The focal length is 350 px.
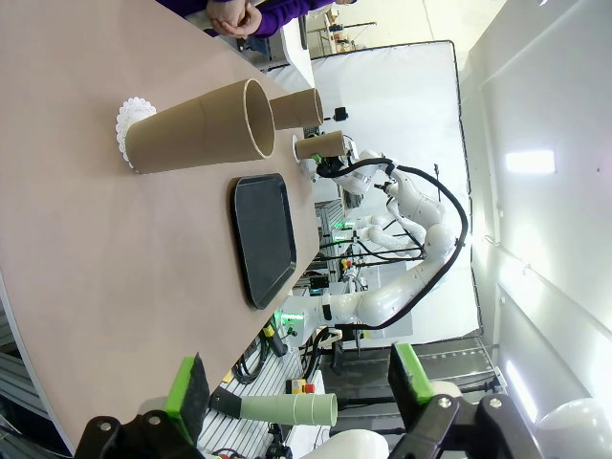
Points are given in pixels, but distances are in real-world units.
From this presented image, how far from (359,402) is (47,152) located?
88.4cm

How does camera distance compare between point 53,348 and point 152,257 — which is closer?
point 53,348

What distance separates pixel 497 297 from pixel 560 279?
55.44 inches

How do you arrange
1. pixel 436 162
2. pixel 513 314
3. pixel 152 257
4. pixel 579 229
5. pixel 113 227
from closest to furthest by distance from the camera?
pixel 113 227 → pixel 152 257 → pixel 579 229 → pixel 513 314 → pixel 436 162

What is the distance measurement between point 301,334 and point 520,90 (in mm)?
3415

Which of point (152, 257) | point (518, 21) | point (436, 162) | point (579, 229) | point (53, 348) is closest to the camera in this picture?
point (53, 348)

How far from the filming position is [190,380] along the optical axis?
11.2 centimetres

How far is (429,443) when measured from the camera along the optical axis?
0.251 ft

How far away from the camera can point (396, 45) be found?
11.731 ft

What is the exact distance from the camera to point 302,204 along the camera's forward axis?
4.195 feet

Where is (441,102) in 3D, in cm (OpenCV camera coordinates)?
(166.4, -158.1, 364.2)

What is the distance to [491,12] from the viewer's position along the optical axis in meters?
3.191

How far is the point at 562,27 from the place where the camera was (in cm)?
190.5

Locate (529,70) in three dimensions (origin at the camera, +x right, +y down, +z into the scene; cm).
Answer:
(228.7, -166.4, 263.7)

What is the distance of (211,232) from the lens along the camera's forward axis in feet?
1.820

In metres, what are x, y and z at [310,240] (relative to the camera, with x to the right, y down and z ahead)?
(0.041, 0.012, 1.334)

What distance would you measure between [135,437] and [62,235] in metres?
0.248

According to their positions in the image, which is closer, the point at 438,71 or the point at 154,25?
the point at 154,25

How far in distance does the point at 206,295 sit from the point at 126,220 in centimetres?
19.9

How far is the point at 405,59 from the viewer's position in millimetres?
3566

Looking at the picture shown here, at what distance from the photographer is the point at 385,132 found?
3824mm

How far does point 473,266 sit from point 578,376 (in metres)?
2.244
